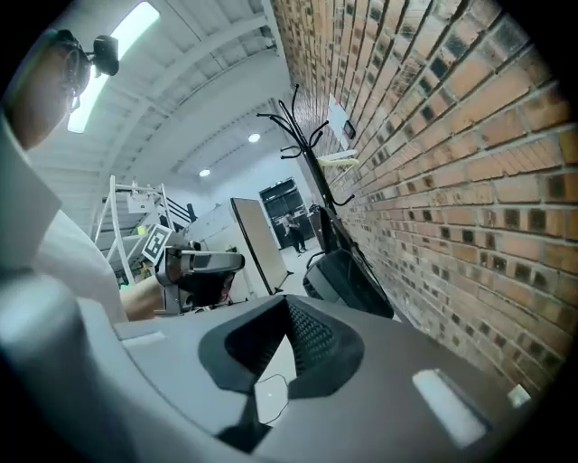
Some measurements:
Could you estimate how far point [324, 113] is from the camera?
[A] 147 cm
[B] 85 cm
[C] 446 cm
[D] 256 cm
[B]
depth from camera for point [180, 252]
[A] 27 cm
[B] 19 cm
[B]
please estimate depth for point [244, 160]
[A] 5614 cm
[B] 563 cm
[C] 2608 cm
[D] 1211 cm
[B]
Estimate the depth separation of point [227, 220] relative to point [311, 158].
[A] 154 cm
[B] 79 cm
[A]
